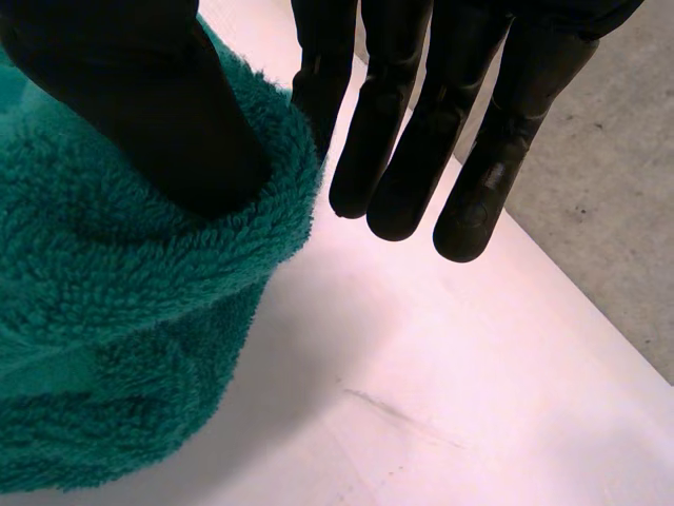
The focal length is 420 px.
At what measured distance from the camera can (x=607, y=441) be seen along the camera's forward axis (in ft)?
1.102

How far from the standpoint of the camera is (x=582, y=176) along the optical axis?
58.2cm

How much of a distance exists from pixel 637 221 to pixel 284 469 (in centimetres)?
58.8

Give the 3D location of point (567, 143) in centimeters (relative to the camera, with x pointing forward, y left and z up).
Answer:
(58.8, -33.3, 15.1)

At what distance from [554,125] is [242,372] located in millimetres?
590

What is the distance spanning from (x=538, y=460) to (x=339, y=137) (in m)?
0.329

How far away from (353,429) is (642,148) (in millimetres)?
563

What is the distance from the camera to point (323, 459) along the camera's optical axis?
0.181 metres

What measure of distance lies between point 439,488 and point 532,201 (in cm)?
52.5

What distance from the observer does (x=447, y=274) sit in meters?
0.365

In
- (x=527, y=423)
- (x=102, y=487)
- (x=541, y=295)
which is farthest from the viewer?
(x=541, y=295)

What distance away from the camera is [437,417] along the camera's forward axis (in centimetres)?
23.9

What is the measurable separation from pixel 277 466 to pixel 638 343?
603mm

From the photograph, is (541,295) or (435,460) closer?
(435,460)

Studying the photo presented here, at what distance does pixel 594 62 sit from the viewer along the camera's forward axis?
21.83 inches

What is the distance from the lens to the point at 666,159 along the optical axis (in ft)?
1.719

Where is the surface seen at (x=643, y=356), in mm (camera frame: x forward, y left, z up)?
(569, -430, -148)

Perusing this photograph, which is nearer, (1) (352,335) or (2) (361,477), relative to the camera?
(2) (361,477)

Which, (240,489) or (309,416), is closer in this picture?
(240,489)

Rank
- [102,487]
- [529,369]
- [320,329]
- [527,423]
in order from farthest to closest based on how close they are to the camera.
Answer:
[529,369], [527,423], [320,329], [102,487]

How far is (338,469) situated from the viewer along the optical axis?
18.2 cm

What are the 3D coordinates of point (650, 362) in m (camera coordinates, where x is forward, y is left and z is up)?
(0.566, -0.437, -0.155)

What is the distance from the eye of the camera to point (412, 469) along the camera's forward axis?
0.204 meters
